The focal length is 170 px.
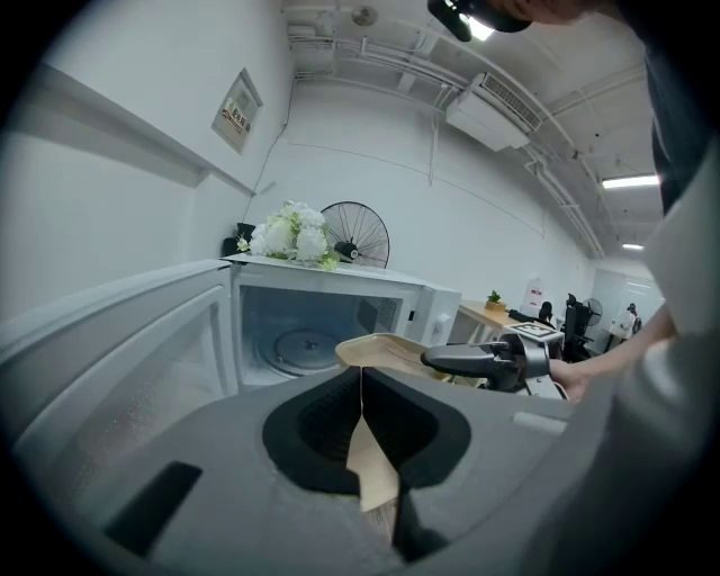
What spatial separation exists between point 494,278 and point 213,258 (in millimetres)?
3332

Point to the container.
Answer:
(387, 349)

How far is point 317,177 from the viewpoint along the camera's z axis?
1.572 meters

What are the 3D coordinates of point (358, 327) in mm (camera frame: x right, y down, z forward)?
(-4, 128, 500)

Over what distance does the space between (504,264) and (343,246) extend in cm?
247.6

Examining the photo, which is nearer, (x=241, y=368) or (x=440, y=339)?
(x=241, y=368)

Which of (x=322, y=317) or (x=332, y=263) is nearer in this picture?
(x=332, y=263)

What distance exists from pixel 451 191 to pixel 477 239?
2.353ft

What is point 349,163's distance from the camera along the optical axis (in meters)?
1.591

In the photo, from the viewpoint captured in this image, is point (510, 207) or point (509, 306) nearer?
point (510, 207)

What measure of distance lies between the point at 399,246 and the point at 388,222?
29.9cm

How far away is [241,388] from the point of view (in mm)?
237

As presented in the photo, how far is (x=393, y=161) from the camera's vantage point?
1647 mm

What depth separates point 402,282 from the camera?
31.5 centimetres

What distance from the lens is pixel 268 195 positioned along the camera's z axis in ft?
4.973

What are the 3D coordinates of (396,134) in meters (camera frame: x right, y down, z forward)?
(0.428, -1.762, 1.575)

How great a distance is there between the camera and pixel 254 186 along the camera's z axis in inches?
53.45

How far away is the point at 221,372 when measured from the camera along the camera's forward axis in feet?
0.578
